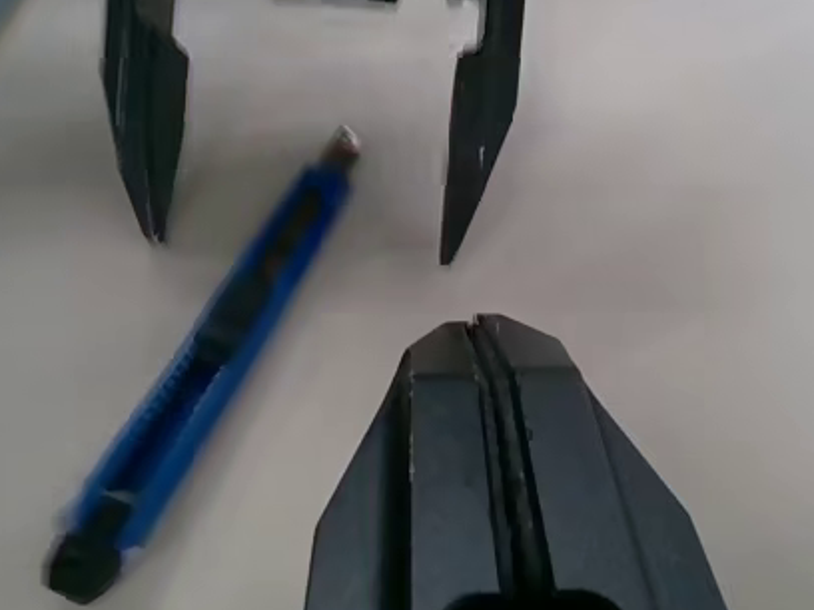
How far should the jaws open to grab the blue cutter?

0.6 in

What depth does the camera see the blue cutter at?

6.1 in

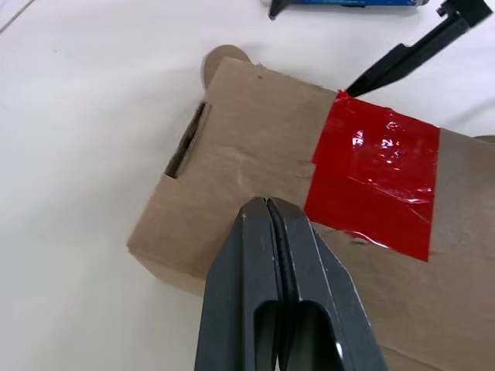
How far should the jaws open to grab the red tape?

1.8 in

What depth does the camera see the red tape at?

4.5 in

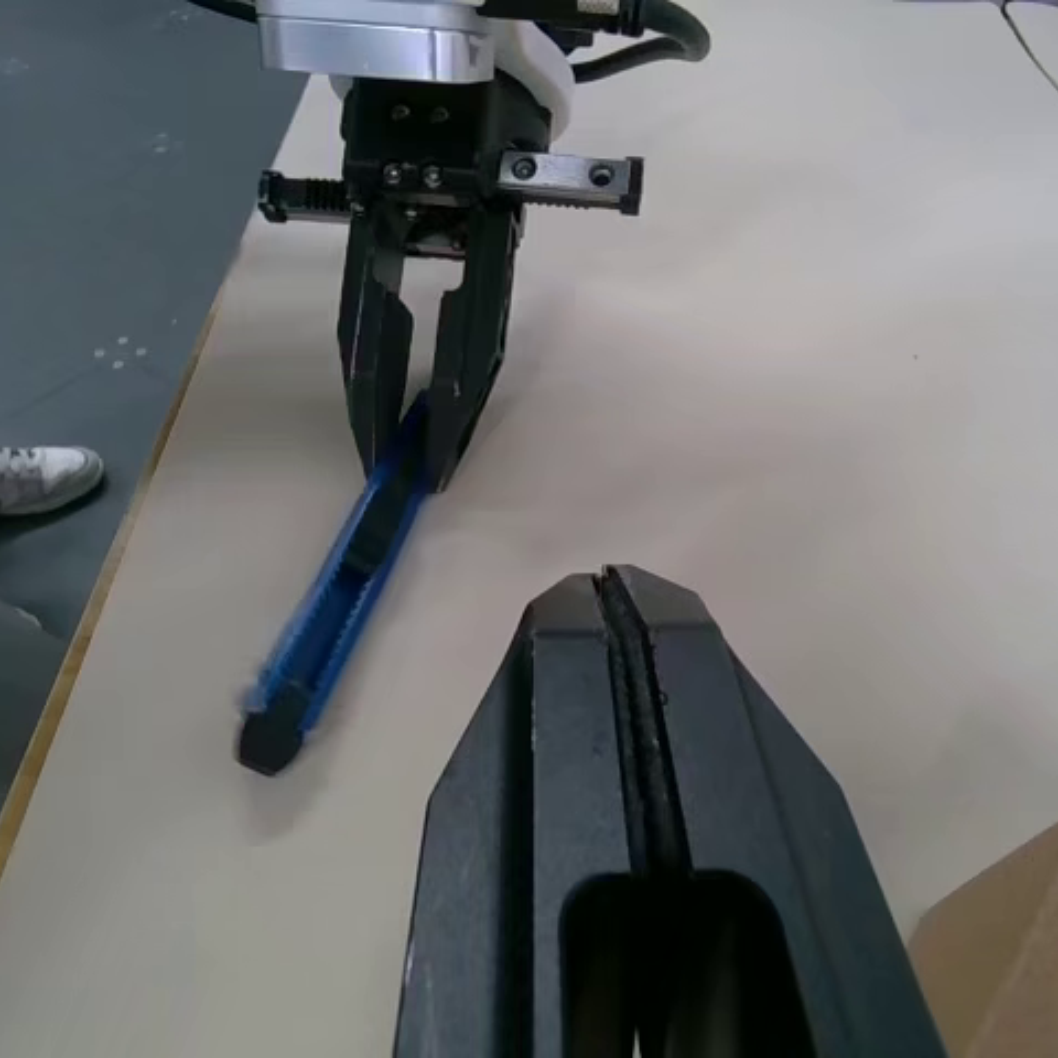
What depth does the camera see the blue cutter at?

7.4 in

